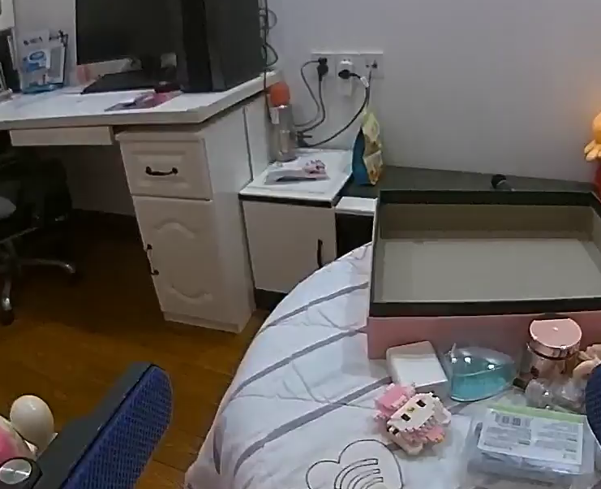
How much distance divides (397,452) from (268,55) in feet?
5.135

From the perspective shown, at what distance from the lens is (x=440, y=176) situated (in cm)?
155.9

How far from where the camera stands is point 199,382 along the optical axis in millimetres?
1406

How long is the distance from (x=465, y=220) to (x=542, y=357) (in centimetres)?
26.5

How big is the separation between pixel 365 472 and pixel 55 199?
6.091 feet

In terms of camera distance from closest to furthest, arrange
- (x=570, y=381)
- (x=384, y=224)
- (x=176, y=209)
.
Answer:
1. (x=570, y=381)
2. (x=384, y=224)
3. (x=176, y=209)

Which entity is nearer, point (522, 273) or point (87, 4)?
point (522, 273)

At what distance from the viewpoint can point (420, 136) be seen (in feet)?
5.264

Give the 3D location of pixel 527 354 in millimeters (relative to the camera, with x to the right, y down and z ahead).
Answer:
(182, 92, 370)

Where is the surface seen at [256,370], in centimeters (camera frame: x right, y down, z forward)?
(-4.0, 10.9, 42.6)

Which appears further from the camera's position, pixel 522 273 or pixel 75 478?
pixel 522 273

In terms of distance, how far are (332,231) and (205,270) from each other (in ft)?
1.318

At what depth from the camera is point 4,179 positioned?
168.8cm

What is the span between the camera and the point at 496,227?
1.919 ft

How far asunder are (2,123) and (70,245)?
803 mm

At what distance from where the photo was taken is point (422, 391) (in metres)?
0.367

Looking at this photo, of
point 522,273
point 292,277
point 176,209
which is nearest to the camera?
point 522,273

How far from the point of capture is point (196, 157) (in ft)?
4.317

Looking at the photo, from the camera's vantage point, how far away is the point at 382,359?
1.383ft

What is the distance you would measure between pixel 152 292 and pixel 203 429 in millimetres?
724

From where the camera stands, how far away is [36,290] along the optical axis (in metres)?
1.902

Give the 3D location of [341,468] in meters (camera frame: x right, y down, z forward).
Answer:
(0.025, 0.155, 0.323)

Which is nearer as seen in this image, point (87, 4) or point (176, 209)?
point (176, 209)
